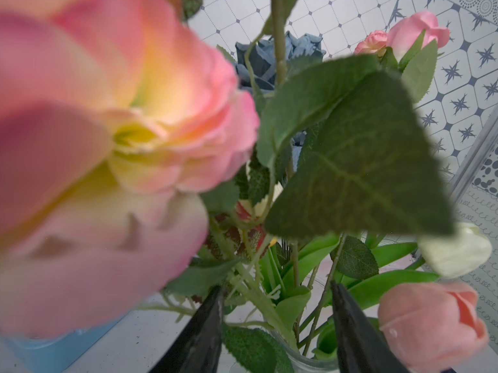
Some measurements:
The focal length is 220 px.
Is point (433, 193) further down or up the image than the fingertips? up
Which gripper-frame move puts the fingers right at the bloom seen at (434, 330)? 66 mm to the right; 9 mm down; 9 mm back
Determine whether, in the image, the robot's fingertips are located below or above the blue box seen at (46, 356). above
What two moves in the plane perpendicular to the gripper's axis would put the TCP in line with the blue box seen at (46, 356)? 242 mm to the left; 173 mm down
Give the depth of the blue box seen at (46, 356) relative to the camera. 226 mm
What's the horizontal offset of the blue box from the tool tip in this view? 242 mm to the left
